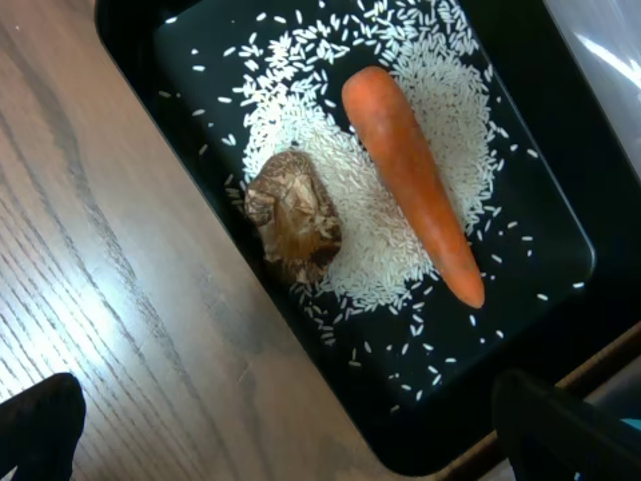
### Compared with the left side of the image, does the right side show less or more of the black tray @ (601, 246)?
More.

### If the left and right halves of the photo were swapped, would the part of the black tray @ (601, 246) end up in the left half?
Yes.

